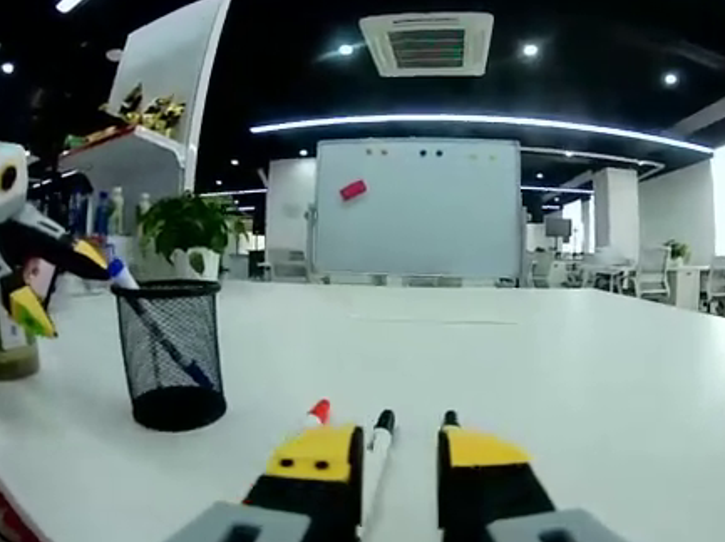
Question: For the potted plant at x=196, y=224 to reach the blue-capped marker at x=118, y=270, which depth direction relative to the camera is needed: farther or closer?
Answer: closer

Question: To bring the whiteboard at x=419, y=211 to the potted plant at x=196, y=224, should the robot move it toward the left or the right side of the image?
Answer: left

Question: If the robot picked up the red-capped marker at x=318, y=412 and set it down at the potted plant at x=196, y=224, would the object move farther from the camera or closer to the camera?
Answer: farther

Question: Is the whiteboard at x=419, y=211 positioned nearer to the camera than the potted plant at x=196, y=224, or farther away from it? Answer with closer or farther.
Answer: farther

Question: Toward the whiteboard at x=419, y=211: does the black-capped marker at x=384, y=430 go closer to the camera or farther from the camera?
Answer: farther

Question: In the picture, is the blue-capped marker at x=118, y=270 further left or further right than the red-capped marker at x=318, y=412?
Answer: left

